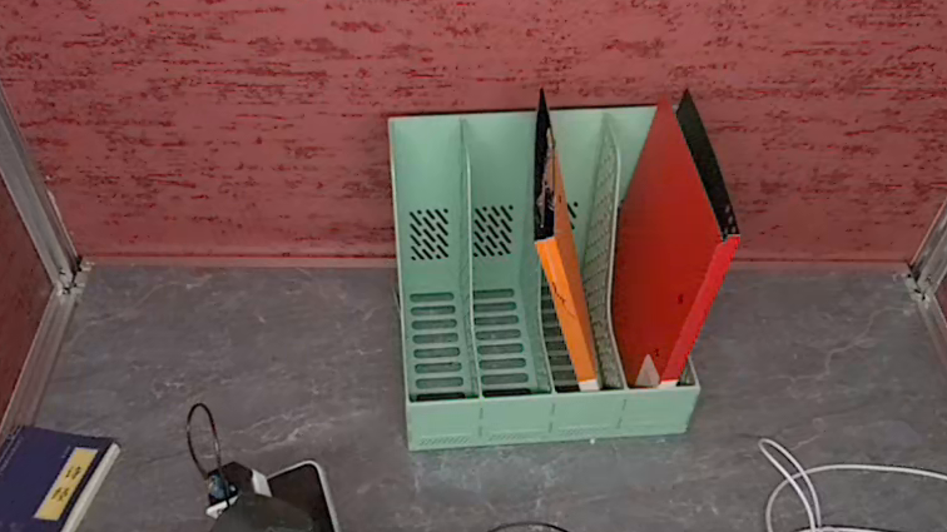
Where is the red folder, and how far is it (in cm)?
(670, 287), 91.4 cm
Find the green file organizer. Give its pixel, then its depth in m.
(487, 362), 1.128 m
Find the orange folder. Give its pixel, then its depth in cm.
(553, 235), 82.9 cm
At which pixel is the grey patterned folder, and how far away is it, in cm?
(606, 168), 104.9 cm
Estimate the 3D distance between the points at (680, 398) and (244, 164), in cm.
60.6
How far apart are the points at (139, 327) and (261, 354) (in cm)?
16.7
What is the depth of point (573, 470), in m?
1.036
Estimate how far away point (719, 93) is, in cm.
106.6
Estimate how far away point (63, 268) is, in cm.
125.1
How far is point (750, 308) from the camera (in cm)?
119.8
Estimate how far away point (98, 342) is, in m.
1.151
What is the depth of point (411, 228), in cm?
112.2
